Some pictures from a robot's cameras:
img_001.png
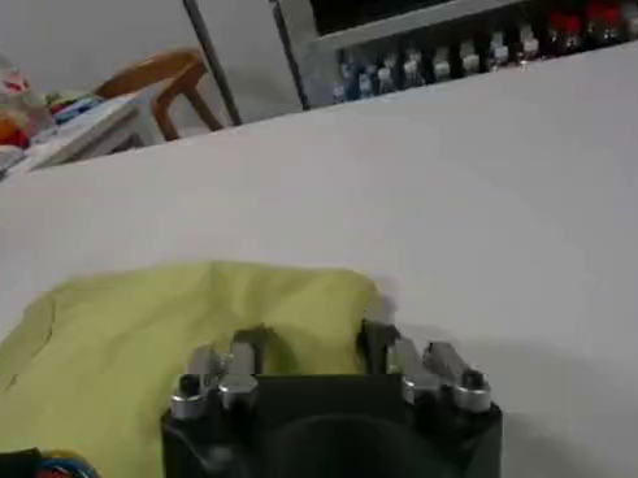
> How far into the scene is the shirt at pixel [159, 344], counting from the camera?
0.266 m.
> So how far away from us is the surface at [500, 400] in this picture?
0.184 m.
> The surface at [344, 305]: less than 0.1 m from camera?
No.
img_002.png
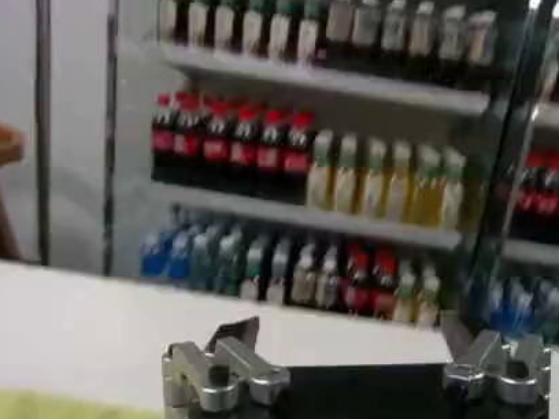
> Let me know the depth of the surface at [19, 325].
0.434 m.
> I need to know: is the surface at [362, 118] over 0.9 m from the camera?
Yes.
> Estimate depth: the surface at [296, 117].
1.231 m.
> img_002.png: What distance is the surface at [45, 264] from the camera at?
2.071 m.
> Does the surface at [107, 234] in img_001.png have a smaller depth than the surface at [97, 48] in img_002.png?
Yes.
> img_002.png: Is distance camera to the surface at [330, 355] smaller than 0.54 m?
Yes.
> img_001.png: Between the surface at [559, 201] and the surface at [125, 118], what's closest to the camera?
The surface at [559, 201].
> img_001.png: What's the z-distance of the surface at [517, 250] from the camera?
0.251 m.
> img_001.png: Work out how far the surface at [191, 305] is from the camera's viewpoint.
0.285 m.
